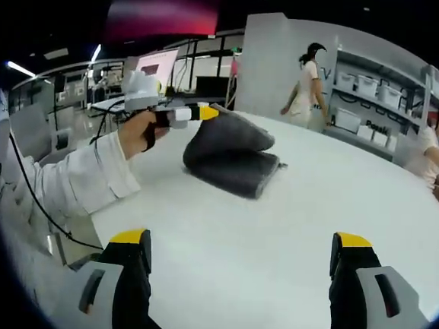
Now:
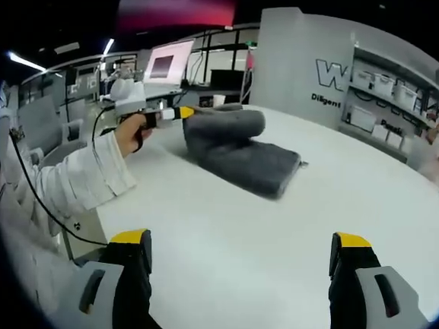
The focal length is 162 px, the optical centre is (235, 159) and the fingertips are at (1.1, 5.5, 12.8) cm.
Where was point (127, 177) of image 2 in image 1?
[130, 180]
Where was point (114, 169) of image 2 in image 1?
[117, 171]
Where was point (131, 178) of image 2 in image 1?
[134, 182]
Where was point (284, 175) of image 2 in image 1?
[263, 176]
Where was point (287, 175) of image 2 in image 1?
[266, 177]
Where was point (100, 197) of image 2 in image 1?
[102, 199]
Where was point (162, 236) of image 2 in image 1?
[160, 241]
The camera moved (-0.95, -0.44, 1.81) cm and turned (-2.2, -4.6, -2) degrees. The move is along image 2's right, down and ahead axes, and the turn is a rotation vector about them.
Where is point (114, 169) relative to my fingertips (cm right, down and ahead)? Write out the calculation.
Match in image 1: (117, 171)
Lens distortion: too large to triangulate
Depth by eye: about 22.7 cm
Right of the camera: about -21.4 cm
Down from the camera: about 1.8 cm
From the fingertips = (right, down, depth) - fingertips = (-21.4, 1.8, 22.7) - (1.1, 5.5, 12.8) = (-22.5, -3.7, 9.9) cm
Between the fingers? no
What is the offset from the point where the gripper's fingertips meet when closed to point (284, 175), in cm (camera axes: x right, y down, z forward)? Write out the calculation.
Match in image 1: (263, 176)
Lens distortion: small
With the camera's turn undone = (263, 176) rotated by (2.2, 4.6, 2) degrees = (276, 171)
Parallax in x = 276 - 284 = -8 px, too small to triangulate
Depth by eye: about 31.4 cm
Right of the camera: about 9.9 cm
Down from the camera: about 3.1 cm
From the fingertips = (right, down, depth) - fingertips = (9.9, 3.1, 31.4) - (1.1, 5.5, 12.8) = (8.8, -2.4, 18.6) cm
Between the fingers? no
